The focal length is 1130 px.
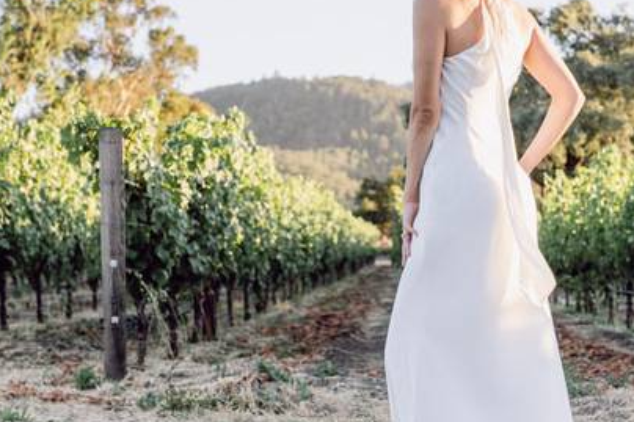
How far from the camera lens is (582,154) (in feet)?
133

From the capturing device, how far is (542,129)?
13.6ft

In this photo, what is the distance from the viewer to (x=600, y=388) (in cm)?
788

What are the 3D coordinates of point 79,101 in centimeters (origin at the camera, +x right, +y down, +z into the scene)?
(-730, -339, 3505)

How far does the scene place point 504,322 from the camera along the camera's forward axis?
3.80m

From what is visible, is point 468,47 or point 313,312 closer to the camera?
point 468,47

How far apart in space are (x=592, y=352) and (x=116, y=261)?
18.0 feet

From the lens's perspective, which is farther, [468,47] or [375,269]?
[375,269]

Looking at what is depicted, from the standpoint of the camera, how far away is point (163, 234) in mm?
12041

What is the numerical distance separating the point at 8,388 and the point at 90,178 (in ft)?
38.7

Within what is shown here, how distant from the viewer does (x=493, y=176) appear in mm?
3831

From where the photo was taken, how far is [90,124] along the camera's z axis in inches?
663

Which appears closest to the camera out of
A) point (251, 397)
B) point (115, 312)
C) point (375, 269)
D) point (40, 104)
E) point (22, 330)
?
point (251, 397)

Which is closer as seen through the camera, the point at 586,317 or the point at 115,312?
the point at 115,312

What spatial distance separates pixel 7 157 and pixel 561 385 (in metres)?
14.0

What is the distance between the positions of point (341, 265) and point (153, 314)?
31960 millimetres

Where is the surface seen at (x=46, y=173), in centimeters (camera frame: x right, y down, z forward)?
(-425, -60, 1799)

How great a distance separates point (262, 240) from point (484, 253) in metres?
13.9

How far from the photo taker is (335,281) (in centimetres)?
4367

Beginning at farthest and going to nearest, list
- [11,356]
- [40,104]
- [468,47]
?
[40,104] → [11,356] → [468,47]

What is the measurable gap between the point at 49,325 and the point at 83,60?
22972 mm

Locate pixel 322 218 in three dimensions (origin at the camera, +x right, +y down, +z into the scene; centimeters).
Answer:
(16, 21, 3190)

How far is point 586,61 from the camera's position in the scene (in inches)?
1647
